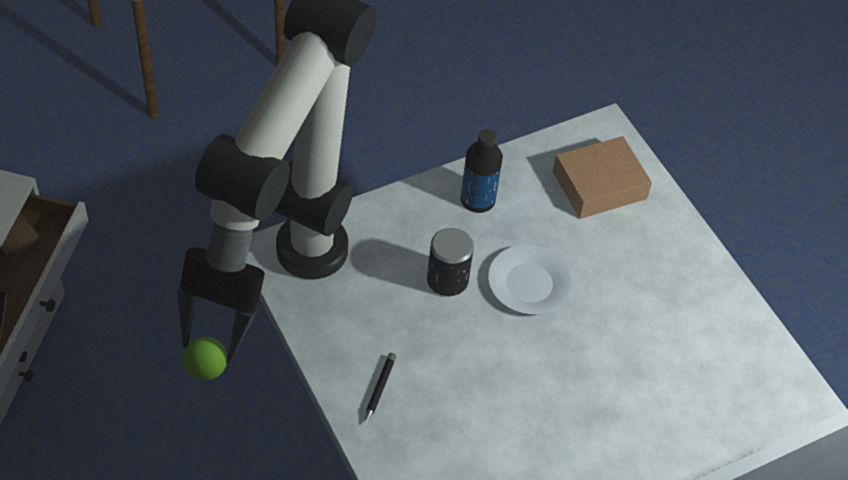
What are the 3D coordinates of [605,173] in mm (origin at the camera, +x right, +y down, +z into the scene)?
(332, -122, 2580)

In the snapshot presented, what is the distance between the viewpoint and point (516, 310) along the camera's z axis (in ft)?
7.980

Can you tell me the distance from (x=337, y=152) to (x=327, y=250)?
24.0cm

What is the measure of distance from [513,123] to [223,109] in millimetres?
778

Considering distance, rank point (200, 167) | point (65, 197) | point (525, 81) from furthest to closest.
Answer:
point (525, 81) → point (65, 197) → point (200, 167)

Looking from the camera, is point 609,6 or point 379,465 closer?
point 379,465

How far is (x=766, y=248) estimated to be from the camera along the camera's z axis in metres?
3.604

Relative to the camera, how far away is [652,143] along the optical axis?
12.431 feet

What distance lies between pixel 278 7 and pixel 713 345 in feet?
5.605

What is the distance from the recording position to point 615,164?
259.4 centimetres

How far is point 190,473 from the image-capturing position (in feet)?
10.297

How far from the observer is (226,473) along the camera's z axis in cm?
314.4

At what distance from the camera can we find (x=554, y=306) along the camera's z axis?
2443 mm

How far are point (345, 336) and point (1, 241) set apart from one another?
94.6 centimetres

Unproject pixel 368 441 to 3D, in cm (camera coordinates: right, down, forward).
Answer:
(-9.0, 32.7, 228.6)

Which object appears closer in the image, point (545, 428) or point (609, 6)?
point (545, 428)

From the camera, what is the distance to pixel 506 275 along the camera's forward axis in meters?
2.490
